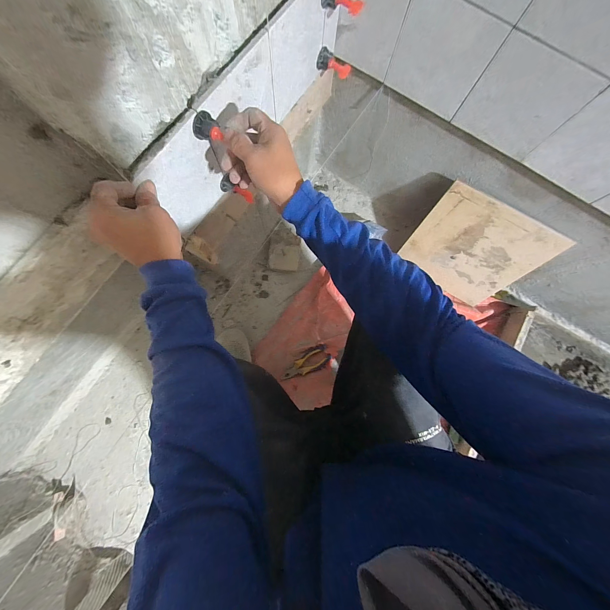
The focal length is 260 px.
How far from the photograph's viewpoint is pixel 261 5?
0.33 meters

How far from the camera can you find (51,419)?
0.72 meters

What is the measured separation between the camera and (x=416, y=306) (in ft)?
0.97

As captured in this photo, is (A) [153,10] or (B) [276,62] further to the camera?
(B) [276,62]

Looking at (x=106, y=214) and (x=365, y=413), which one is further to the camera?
(x=365, y=413)

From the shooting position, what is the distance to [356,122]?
2.095 feet

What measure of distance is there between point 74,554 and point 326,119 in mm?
1304

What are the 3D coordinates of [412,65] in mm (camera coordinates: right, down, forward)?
(191, -426, 456)

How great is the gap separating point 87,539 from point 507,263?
133.6 centimetres

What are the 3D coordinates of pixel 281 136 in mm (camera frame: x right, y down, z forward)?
(-28, -199, 302)

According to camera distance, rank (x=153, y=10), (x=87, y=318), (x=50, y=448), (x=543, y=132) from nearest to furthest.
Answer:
(x=153, y=10)
(x=543, y=132)
(x=87, y=318)
(x=50, y=448)

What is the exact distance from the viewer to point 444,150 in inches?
22.82

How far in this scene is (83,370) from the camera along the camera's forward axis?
70.4 cm

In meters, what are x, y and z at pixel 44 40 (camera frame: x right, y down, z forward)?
(-0.196, -0.199, 0.193)

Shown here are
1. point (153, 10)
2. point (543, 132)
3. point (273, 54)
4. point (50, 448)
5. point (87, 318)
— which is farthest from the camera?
point (50, 448)

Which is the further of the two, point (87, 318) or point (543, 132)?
point (87, 318)

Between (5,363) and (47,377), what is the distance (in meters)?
0.16

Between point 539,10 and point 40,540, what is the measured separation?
1.43 meters

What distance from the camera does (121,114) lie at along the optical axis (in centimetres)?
26.7

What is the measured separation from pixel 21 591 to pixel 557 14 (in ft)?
4.47

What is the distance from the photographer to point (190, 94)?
31.4 centimetres

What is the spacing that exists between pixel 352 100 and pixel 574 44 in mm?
384

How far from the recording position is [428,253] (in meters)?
0.76
